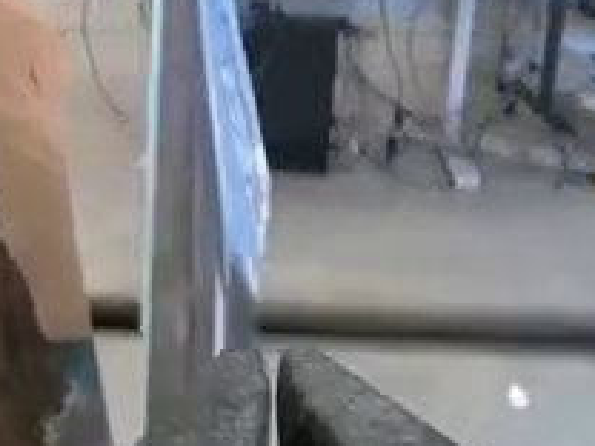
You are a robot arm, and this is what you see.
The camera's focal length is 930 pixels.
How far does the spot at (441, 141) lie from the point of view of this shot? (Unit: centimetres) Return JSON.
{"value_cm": 347.8}

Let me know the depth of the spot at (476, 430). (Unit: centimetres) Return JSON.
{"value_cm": 197.2}

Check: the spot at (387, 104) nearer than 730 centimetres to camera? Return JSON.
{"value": true}

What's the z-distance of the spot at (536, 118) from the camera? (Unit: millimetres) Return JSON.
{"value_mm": 3755}

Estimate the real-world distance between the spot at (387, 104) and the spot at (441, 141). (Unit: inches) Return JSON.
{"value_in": 9.9}

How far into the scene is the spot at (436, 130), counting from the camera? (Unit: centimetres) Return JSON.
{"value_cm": 353.0}

